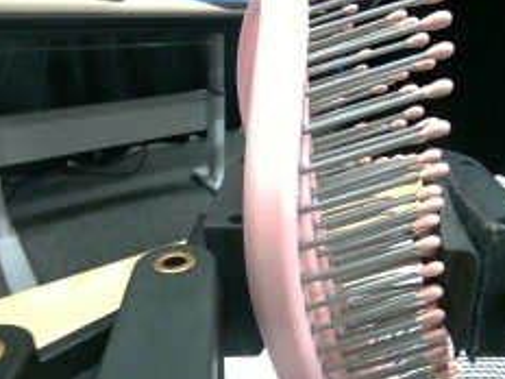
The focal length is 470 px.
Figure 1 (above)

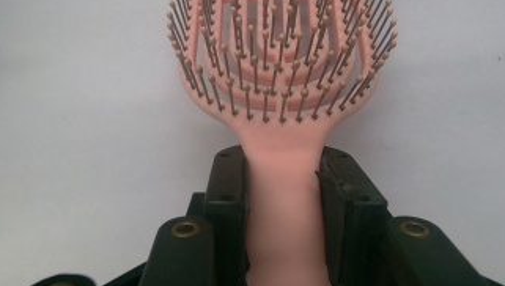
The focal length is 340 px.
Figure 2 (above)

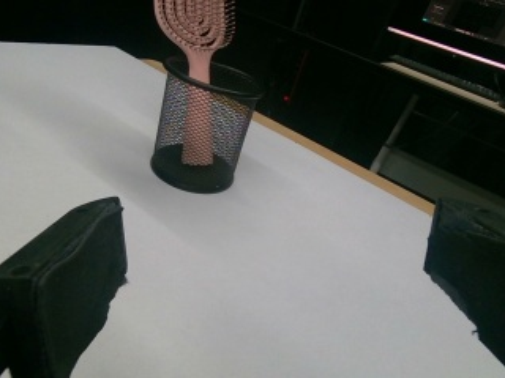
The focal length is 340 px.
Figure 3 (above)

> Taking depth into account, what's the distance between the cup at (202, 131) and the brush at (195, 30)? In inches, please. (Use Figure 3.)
Close to 3.8 in.
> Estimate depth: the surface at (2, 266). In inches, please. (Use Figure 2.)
Its depth is about 5.4 in.
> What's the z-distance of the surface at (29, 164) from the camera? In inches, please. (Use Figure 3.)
Approximately 10.7 in.
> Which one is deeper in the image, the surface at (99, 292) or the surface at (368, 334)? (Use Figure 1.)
The surface at (99, 292) is farther.
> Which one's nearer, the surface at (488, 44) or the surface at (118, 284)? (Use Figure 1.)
Should be the surface at (118, 284).
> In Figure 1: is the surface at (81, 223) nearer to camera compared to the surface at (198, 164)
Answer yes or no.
Yes.
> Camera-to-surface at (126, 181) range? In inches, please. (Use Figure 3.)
Looks like 11.5 in.
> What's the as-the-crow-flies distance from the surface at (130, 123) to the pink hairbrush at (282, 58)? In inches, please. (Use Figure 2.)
3.7 in or so.
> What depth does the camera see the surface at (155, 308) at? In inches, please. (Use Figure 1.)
Roughly 2.7 in from the viewpoint.
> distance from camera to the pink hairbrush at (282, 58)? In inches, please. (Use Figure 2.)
3.4 in or so.
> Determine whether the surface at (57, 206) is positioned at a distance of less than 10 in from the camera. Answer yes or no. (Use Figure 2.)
Yes.
